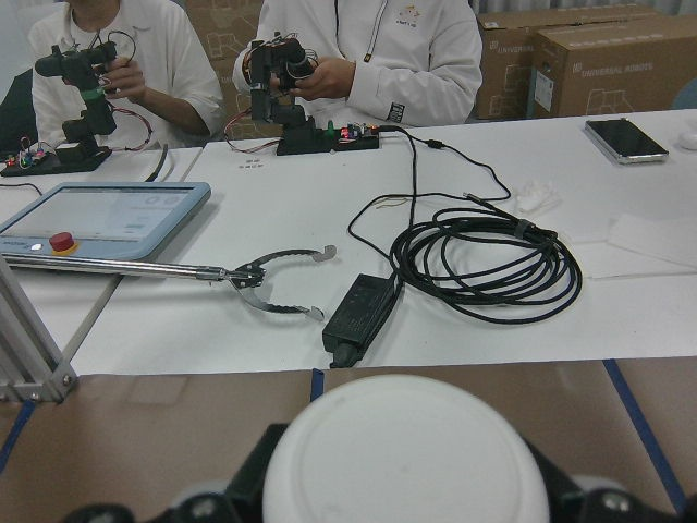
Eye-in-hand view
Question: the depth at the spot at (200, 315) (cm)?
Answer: 61.0

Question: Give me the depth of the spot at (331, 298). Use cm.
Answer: 61.5

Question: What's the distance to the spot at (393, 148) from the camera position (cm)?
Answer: 93.3

